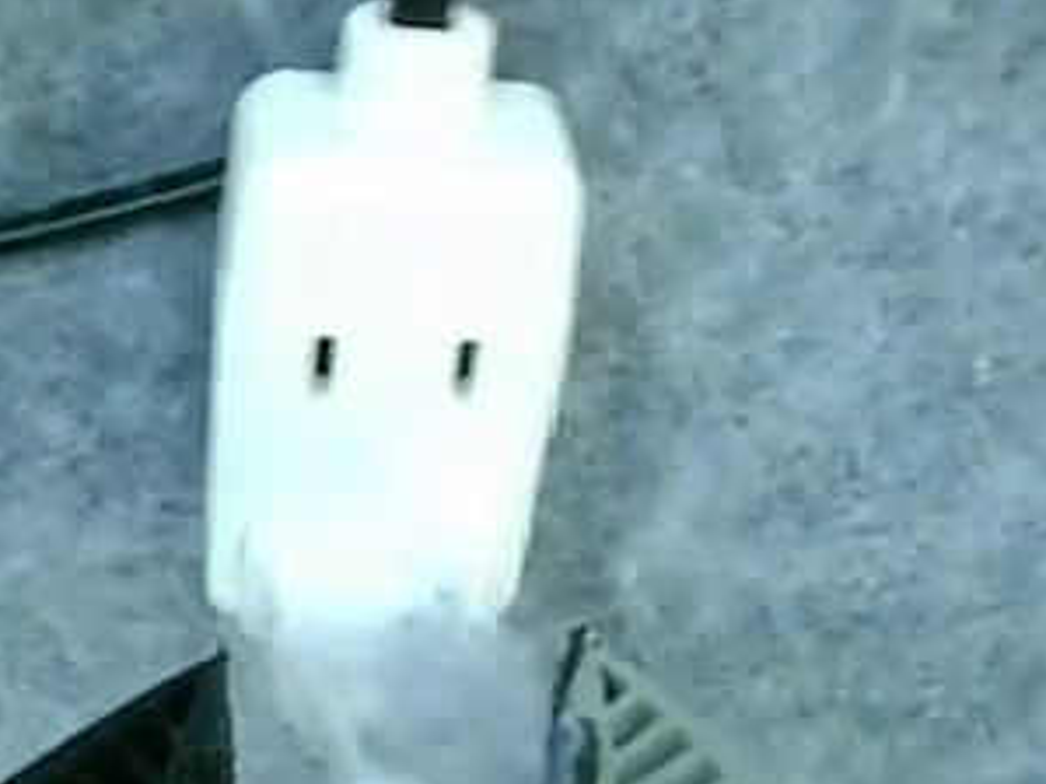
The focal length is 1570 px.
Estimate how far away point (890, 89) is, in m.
0.141
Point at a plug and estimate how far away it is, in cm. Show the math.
Pixel: (404, 215)
Endpoints: (368, 614), (417, 28)
Span in the image = √((417 - 368)² + (614 - 28)²) = 588 px
Physical span ≈ 5.1 cm
Depth = focal length · physical span / span in the image = 1570 · 5.1 / 588 = 13.6 cm
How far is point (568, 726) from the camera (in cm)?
12.3
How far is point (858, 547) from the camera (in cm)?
16.8
